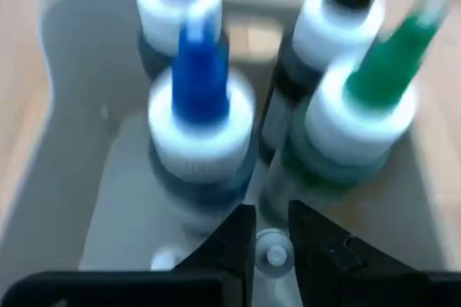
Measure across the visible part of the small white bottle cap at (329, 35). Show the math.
Actual size ≈ 2.7 cm
Edges: (292, 35), (375, 35)
Size in the image = 375 − 292 = 83 px
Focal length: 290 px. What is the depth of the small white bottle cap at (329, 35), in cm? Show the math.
Distance from the camera = focal length × actual size ÷ size in the image = 290 × 2.7 ÷ 83 = 9.4 cm
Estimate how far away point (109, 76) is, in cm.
14.7
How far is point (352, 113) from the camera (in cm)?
7.6
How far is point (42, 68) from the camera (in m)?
0.194
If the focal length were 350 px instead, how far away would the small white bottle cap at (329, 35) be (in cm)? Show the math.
Distance from the camera = focal length × actual size ÷ size in the image = 350 × 2.7 ÷ 83 = 11.4 cm
